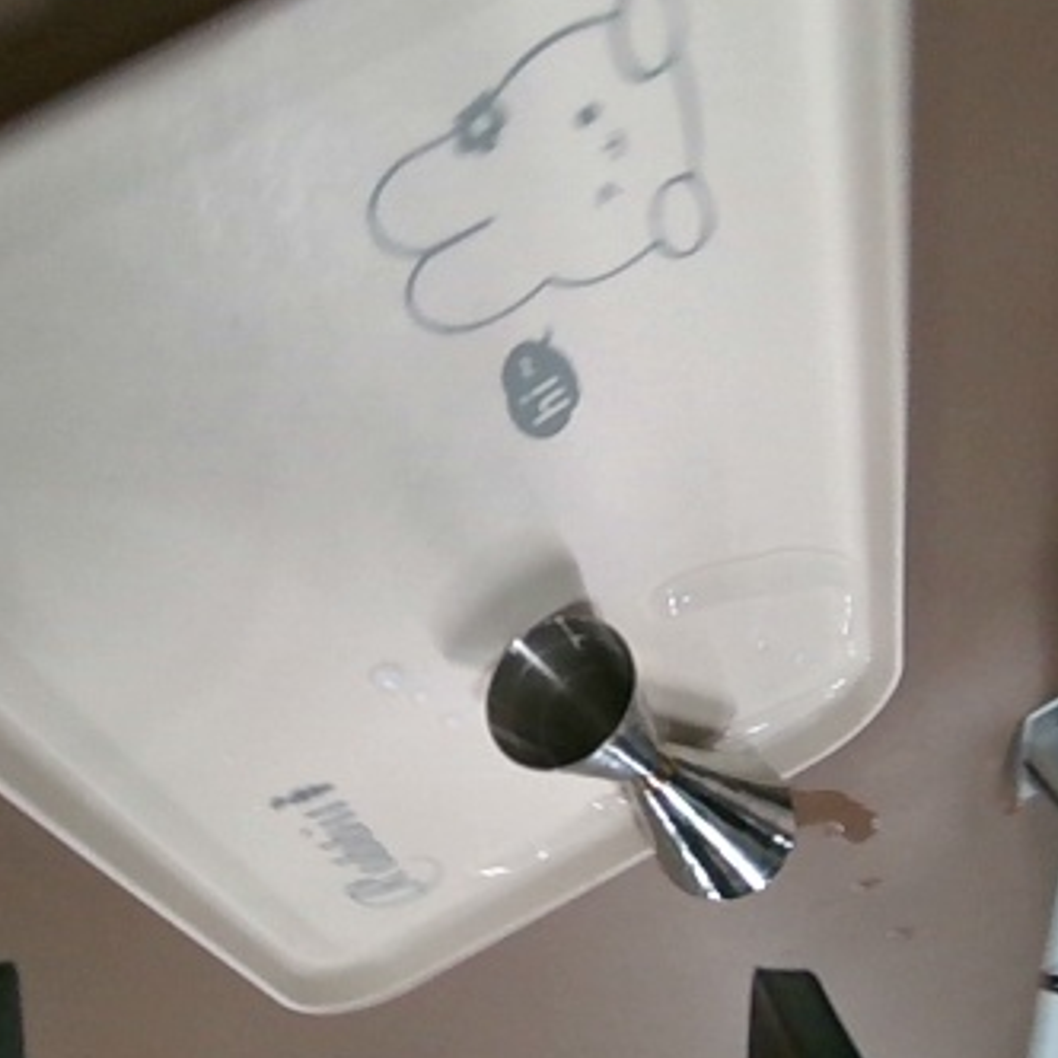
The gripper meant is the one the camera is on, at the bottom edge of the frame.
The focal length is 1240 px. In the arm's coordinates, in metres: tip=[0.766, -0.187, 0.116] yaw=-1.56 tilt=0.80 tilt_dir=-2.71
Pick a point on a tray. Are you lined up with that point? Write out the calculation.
Tray: pixel (71, 434)
Where the gripper would land if lowered straight down: (166, 502)
Error right in the image ≈ -0.014 m
Error up in the image ≈ 0.022 m
Image right, in the arm's axes = (cos(yaw), sin(yaw)) = (cos(-1.56), sin(-1.56)) = (0.011, -1.000)
Image up, in the arm's axes = (-sin(yaw), cos(yaw)) = (1.000, 0.011)
Move = error right × image right + error up × image up = -0.014 × (0.011, -1.000) + 0.022 × (1.000, 0.011) = (0.022, 0.014) m
Target = tip + move = (0.766, -0.187) + (0.022, 0.014) = (0.788, -0.173) m
Length of the move = √(0.022² + 0.014²) = 0.026 m
Lined up (within 0.02 m)? 0.026 ≥ 0.02, so no
